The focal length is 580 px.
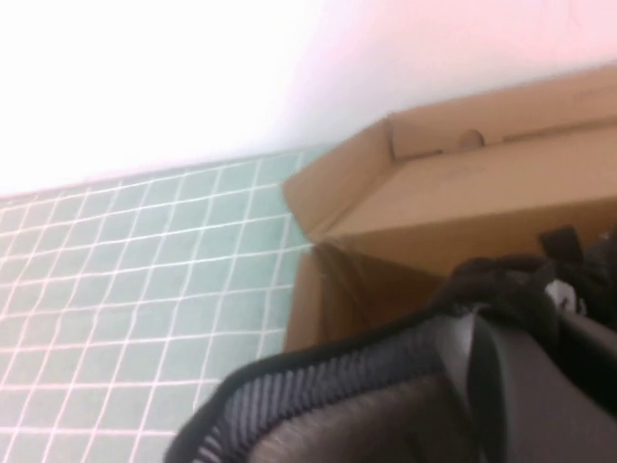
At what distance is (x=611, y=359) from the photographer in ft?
0.301

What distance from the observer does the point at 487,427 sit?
7.6 cm

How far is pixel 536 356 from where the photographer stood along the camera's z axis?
0.095m

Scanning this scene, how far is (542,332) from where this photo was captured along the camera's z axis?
0.112m

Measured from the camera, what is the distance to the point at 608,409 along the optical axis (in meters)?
0.092

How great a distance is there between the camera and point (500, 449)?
70mm

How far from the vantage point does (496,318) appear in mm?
109

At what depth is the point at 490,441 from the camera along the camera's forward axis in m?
0.072
